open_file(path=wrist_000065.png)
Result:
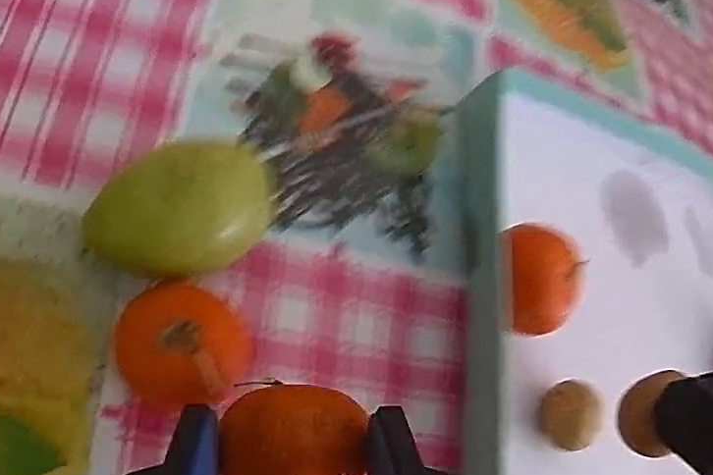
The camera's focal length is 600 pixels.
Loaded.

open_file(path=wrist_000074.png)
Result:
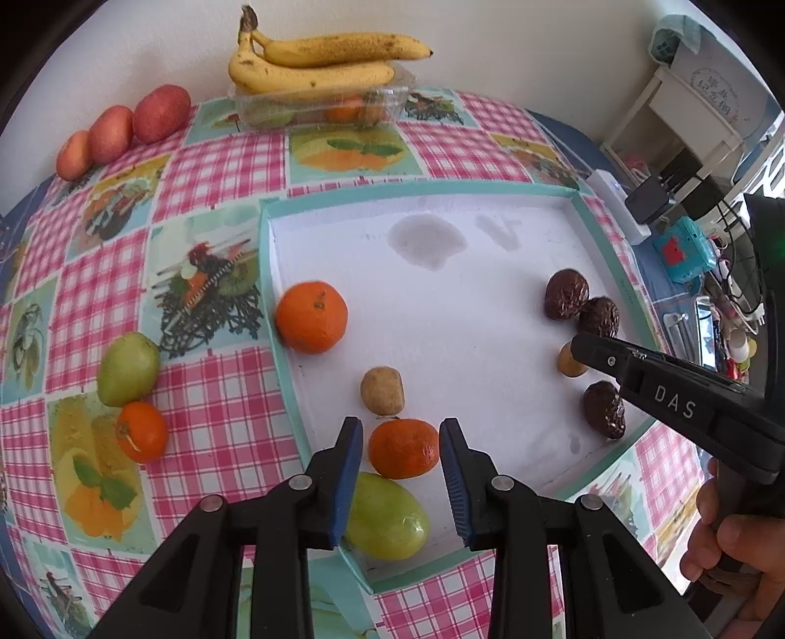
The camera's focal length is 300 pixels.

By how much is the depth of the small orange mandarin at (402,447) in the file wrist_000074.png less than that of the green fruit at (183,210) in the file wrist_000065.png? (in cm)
2.0 cm
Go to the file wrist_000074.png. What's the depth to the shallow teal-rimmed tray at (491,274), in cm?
21.3 cm
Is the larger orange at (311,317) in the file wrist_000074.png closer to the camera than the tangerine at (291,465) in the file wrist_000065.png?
no
